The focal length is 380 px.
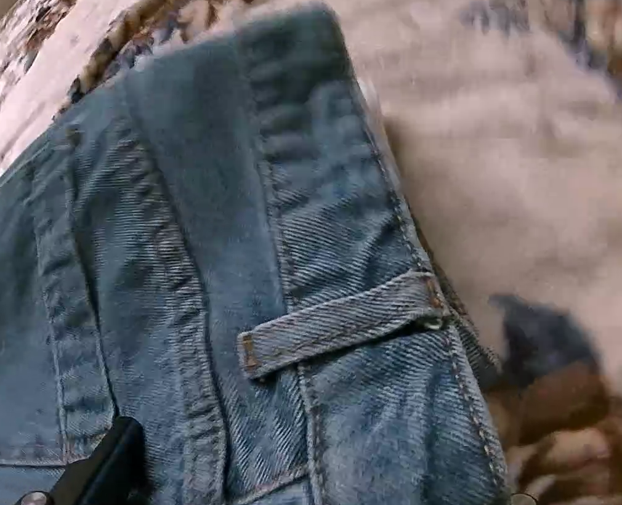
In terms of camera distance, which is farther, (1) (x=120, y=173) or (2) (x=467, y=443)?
(1) (x=120, y=173)

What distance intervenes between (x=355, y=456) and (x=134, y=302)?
7.1 cm

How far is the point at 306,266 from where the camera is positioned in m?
0.082

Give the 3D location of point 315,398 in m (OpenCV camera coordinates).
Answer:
(0.001, 0.030, 0.073)

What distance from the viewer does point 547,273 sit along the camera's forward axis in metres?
0.120

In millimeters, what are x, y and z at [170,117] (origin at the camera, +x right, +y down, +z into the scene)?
(-41, -42, 104)

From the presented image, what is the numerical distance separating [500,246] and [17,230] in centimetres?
18.4

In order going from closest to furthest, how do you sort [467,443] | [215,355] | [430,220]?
[467,443] → [215,355] → [430,220]

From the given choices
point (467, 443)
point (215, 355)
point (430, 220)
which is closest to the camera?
point (467, 443)

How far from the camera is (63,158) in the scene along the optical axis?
11.3 centimetres

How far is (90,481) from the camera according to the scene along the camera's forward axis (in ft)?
0.209

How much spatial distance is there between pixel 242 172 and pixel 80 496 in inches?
3.45

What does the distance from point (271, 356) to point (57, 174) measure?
103 mm

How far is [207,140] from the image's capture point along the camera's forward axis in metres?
0.100

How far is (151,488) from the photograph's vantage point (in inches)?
2.99

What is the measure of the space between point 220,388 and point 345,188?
0.180ft

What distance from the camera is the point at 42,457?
0.092m

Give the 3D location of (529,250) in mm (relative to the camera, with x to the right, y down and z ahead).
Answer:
(81, -4, 124)

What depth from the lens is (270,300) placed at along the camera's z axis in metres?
0.083

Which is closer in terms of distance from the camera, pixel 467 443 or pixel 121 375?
pixel 467 443

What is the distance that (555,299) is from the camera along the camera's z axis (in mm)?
117
